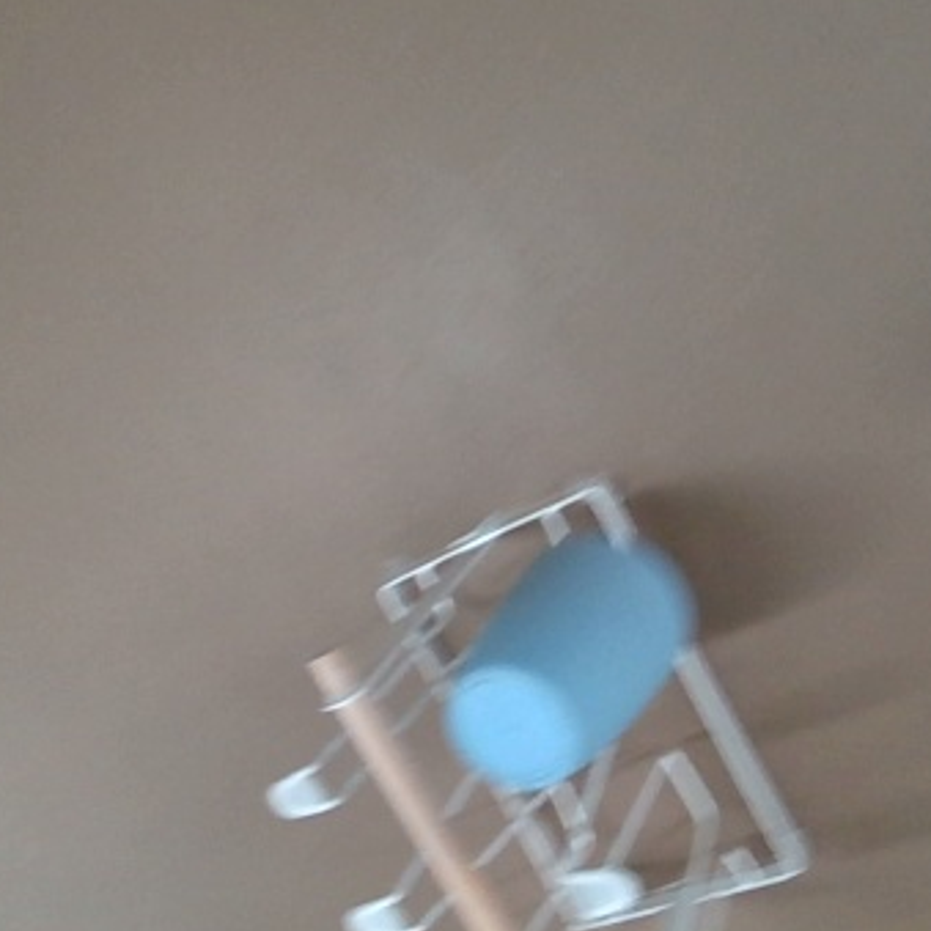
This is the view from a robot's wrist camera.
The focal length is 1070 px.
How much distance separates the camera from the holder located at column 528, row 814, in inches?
23.6 inches from the camera.
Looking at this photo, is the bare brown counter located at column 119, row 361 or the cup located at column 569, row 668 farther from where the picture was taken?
My answer is the bare brown counter.
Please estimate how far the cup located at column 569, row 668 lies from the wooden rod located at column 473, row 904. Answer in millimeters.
Best guess: 102 millimeters.
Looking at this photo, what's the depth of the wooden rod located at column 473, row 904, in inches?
Around 16.1 inches.
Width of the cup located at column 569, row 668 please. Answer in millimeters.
It's about 67 millimeters across.
